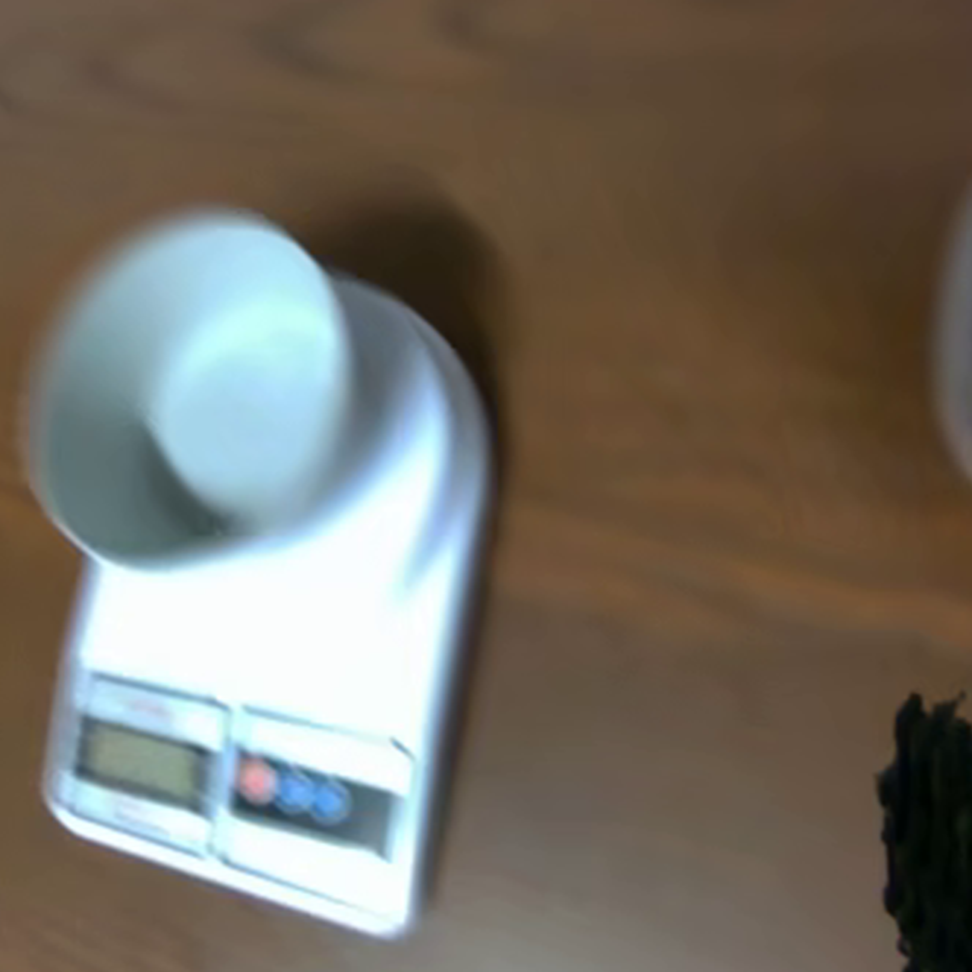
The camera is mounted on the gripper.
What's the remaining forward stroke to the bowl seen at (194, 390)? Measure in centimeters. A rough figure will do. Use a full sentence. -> The approach depth from the fingertips to the bowl seen at (194, 390) is about 27 centimeters.
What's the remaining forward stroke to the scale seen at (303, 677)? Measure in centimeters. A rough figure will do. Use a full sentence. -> The approach depth from the fingertips to the scale seen at (303, 677) is about 20 centimeters.
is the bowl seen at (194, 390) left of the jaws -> Yes
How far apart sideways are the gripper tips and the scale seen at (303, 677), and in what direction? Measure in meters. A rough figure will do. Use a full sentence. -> Seen from the wrist camera, the scale seen at (303, 677) is offset from the fingertips by 0.03 meters to the left.
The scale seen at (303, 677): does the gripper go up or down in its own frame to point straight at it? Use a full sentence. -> In gripper coordinates, the vertical direction toward the scale seen at (303, 677) is down.
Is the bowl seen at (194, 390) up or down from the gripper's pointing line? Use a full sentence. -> In the end effector's frame, pointing straight at the bowl seen at (194, 390) requires the gripper to move down.
